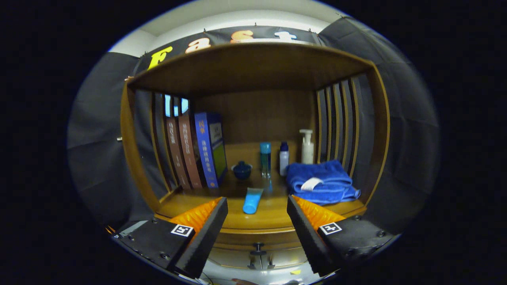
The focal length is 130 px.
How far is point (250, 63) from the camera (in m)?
0.26
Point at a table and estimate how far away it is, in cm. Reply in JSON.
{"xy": [190, 204], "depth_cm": 31.3}
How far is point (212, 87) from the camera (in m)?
0.41
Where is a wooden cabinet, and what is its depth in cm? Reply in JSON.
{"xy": [253, 63], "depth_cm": 25.8}
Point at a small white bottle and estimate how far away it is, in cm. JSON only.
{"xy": [284, 158], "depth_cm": 46.1}
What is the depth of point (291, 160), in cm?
55.8
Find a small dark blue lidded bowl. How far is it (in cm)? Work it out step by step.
Location: (242, 170)
Opposite edges: (235, 177), (250, 164)
Apparent size = √((250 − 235)² + (177 − 164)²) = 20 px
True size ≈ 7.5 cm
Distance = focal length × true size ÷ apparent size = 130 × 7.5 ÷ 20 = 48.8 cm
